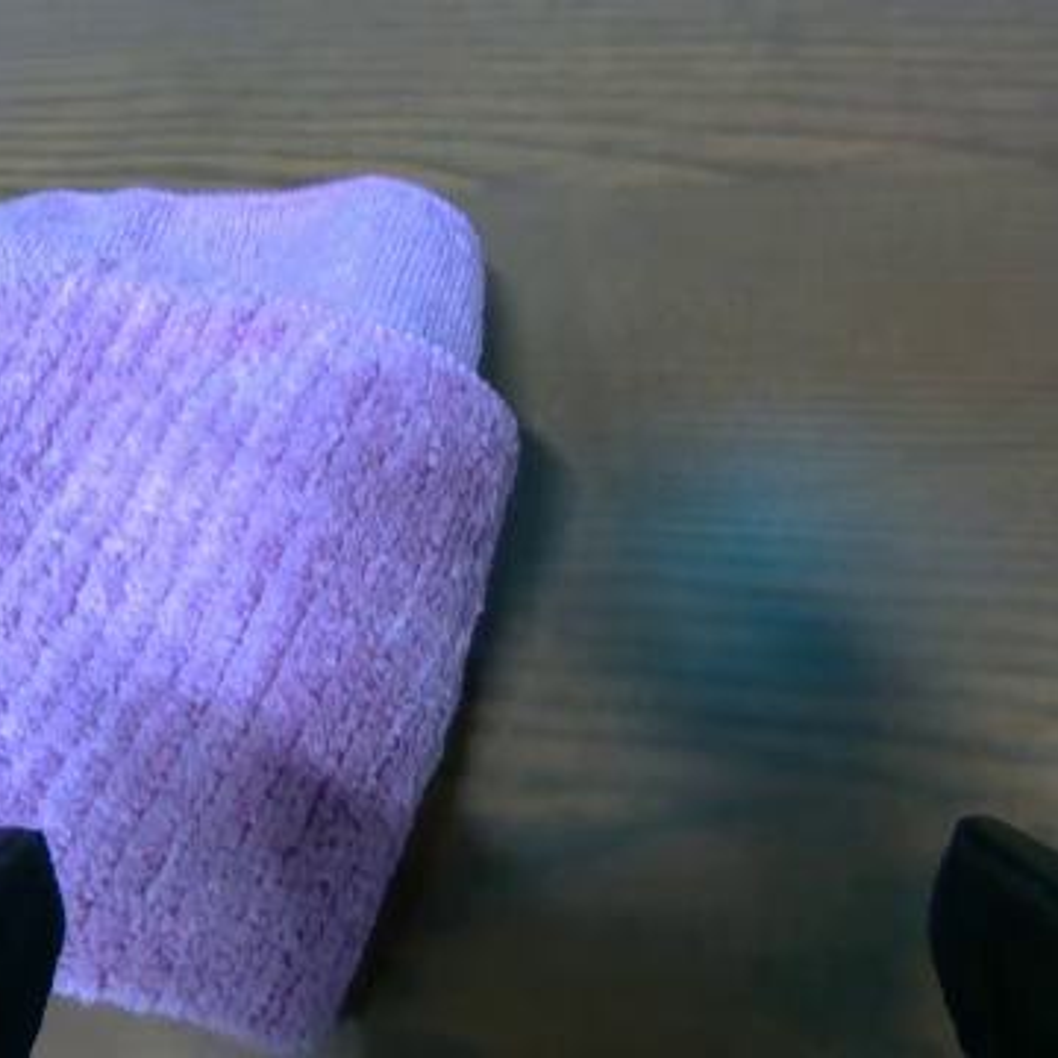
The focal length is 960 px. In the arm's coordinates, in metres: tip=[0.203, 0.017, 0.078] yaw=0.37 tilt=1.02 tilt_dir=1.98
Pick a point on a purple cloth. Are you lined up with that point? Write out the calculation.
Purple cloth: pixel (36, 574)
Spot straight below the gripper: (508, 985)
Offset right in the picture ≈ -0.078 m
Offset up in the picture ≈ 0.057 m
Picture right, in the arm's axes = (cos(yaw), sin(yaw)) = (cos(0.37), sin(0.37)) = (0.932, 0.362)
Picture up, in the arm's axes = (-sin(yaw), cos(yaw)) = (-0.362, 0.932)
Move = offset right × picture right + offset up × picture up = -0.078 × (0.932, 0.362) + 0.057 × (-0.362, 0.932) = (-0.093, 0.025) m
New position = tip + move = (0.203, 0.017) + (-0.093, 0.025) = (0.110, 0.042) m
Length of the move = √((-0.093)² + 0.025²) = 0.096 m
Lined up (within 0.02 m)? 0.096 ≥ 0.02, so no
